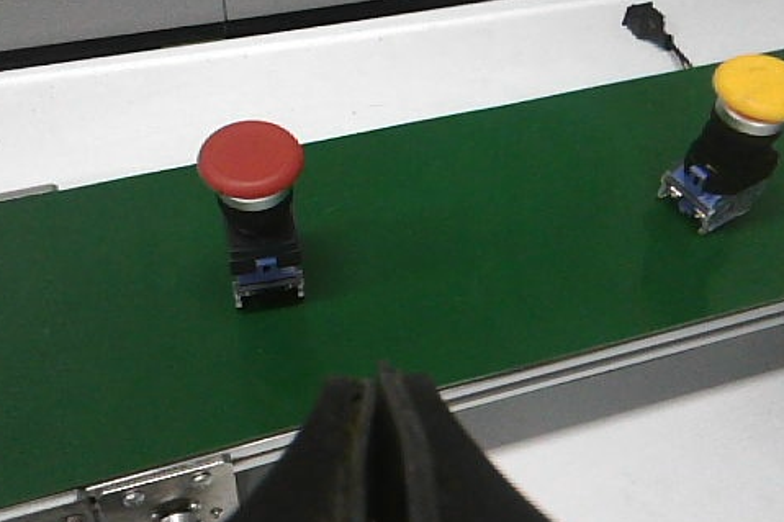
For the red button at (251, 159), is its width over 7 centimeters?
No.
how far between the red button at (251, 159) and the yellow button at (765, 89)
Close to 19.9 centimeters.
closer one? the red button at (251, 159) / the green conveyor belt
That's the red button.
